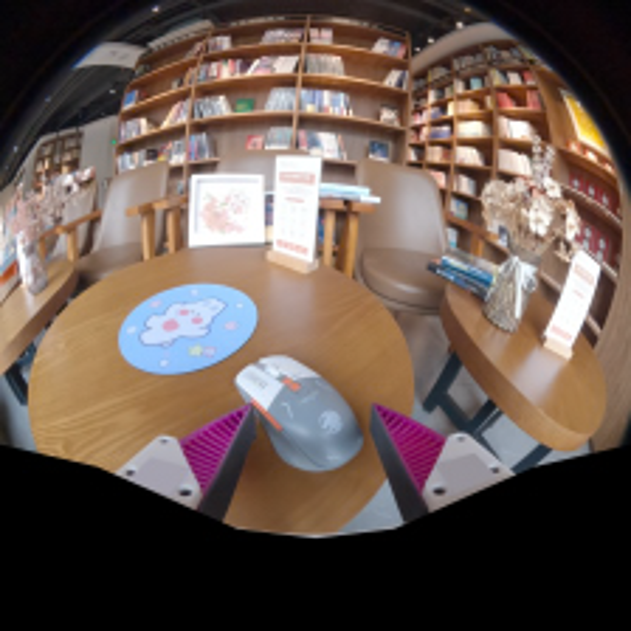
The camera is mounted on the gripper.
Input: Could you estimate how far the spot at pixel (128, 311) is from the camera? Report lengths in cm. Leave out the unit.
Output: 30
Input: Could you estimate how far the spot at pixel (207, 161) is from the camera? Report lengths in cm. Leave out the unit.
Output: 157
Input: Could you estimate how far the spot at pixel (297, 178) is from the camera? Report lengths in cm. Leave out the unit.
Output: 39
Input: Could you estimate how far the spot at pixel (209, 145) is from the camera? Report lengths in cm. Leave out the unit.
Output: 151
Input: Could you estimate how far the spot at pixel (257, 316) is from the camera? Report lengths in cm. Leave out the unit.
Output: 33
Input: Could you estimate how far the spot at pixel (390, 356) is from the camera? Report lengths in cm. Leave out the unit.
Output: 28
